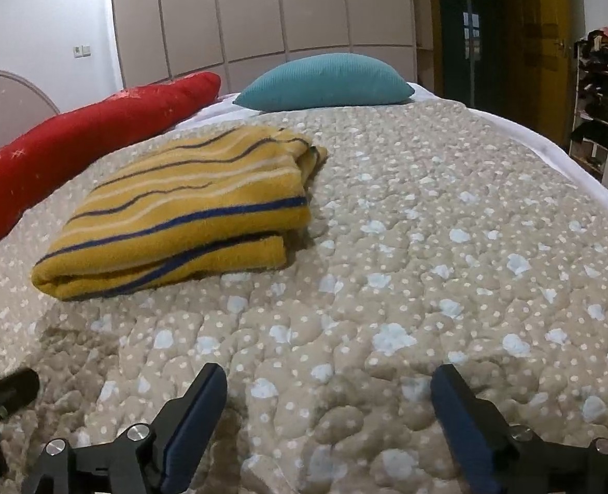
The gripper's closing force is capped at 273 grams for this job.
I'd like the distance from the camera to the teal pillow at (329, 83). (Unit: meters)
about 0.689 meters
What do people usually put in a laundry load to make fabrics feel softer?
Fabric softener
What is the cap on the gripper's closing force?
273 grams
In the actual world, the quilt at (464, 262) is how far from the teal pillow at (329, 83) (meters)?
about 0.665 meters
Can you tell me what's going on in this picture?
A robot gripper is positioned over a bed with a patterned quilted cover, a striped yellow cloth, a teal pillow and a long red item on it.
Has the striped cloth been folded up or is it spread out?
Folded up
